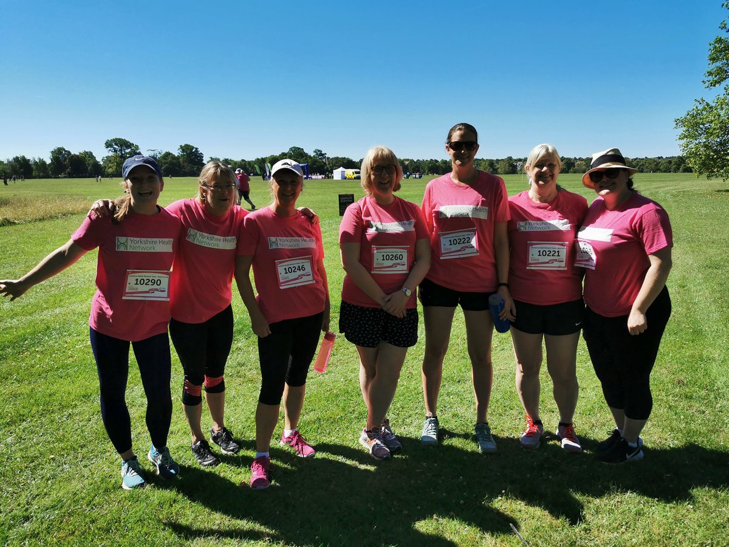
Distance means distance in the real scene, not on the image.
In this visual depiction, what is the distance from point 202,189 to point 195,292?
74cm

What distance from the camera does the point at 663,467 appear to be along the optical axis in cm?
317

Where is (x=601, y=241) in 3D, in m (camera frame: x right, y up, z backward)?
(1.69, 0.23, -3.02)

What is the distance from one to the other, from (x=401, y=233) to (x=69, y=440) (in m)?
3.40

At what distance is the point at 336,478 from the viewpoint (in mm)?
3180

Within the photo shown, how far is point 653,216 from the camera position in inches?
112

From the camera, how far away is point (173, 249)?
293cm

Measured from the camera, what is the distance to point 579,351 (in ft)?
18.4

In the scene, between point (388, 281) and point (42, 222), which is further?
point (42, 222)

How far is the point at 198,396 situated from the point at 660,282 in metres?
3.42

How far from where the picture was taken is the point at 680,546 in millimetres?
2504

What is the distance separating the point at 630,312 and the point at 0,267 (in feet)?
44.6

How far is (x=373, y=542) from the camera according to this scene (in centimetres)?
261

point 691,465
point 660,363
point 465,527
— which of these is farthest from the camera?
point 660,363

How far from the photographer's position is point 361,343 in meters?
3.25

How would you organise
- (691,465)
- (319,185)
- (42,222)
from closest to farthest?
(691,465), (42,222), (319,185)

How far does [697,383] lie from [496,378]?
2.05 meters

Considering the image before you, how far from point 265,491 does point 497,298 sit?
7.27ft

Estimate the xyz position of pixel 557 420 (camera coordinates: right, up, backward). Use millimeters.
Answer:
(1790, -1357, -3910)

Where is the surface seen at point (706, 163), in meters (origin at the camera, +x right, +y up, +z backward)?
(20.74, 6.69, -25.66)

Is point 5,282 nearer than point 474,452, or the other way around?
point 5,282

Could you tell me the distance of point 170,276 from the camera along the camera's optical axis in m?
2.96
